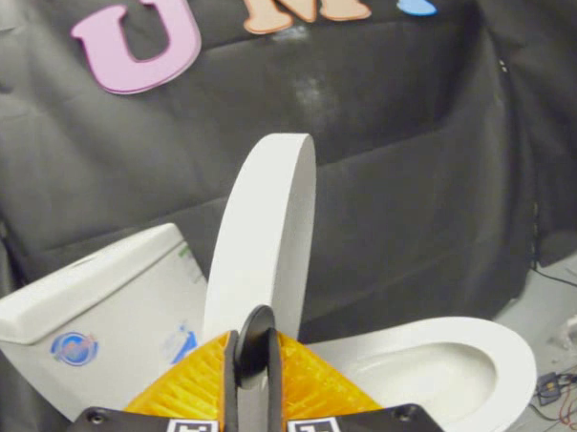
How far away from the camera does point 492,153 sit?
0.787m

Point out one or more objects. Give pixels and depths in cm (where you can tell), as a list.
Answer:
- white toilet lid [265, 225]
- tank [97, 307]: 26.2 cm
- open seat [504, 368]

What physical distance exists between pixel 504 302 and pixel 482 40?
3.398 feet

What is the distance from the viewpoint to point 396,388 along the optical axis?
40.0 centimetres

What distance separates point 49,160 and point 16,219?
0.604ft

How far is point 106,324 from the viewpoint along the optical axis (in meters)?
0.262

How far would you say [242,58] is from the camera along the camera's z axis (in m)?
0.601

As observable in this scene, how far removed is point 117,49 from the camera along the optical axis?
538 millimetres

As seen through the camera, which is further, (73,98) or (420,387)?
(73,98)

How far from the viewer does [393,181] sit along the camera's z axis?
0.742m

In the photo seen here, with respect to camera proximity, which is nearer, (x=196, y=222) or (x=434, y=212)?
(x=196, y=222)

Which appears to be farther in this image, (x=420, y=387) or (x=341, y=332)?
(x=341, y=332)

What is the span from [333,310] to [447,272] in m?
0.363

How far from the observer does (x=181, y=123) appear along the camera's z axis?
2.026 ft

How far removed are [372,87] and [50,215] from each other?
83.2cm

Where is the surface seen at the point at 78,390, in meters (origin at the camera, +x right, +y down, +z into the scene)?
(-0.192, 0.194, 0.201)

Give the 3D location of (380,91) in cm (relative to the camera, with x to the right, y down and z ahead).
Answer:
(23.1, -34.6, 68.4)

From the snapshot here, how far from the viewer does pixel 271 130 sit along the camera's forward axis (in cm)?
66.2
